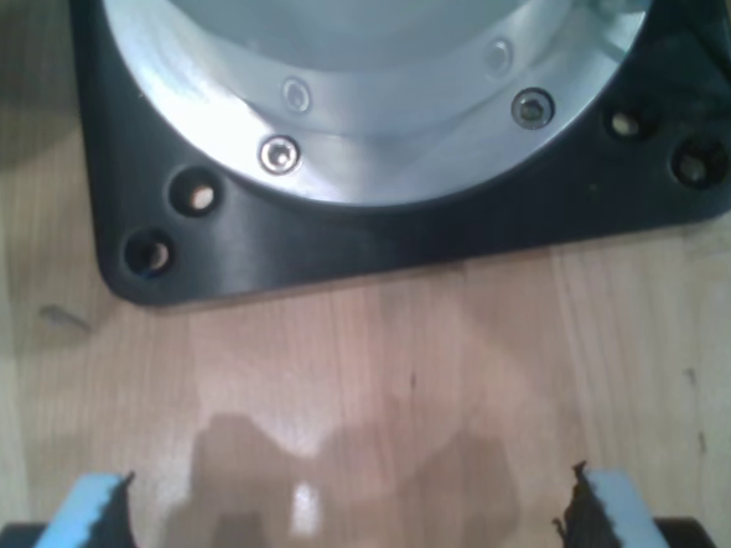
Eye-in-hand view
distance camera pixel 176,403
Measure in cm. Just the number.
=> 17.3
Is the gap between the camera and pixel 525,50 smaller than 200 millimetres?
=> yes
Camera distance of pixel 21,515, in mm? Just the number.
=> 174
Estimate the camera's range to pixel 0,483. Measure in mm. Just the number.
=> 176
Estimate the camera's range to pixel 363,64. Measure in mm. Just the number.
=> 103
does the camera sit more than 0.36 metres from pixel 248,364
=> no
